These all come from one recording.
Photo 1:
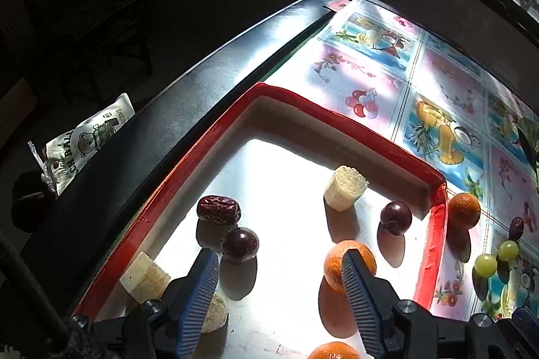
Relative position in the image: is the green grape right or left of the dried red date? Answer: Right
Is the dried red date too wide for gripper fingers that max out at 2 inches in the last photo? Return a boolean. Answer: False
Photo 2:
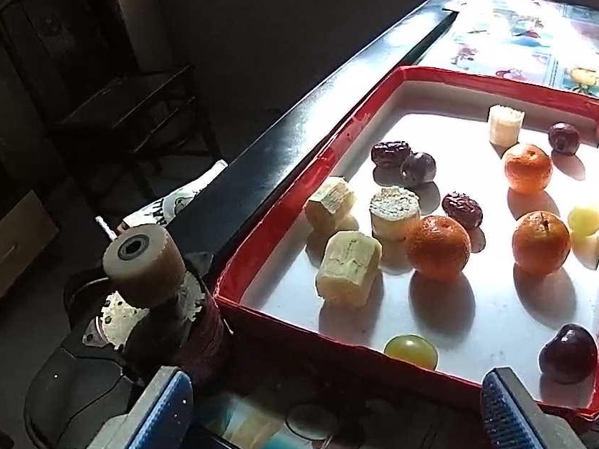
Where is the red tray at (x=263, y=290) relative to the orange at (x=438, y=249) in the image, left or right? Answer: Left
